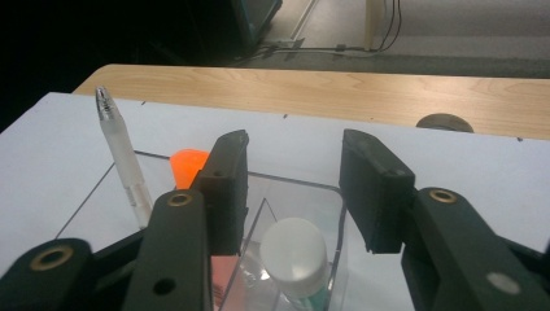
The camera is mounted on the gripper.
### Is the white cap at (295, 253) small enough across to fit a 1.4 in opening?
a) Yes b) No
a) Yes

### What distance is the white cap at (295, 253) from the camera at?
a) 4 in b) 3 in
a) 4 in

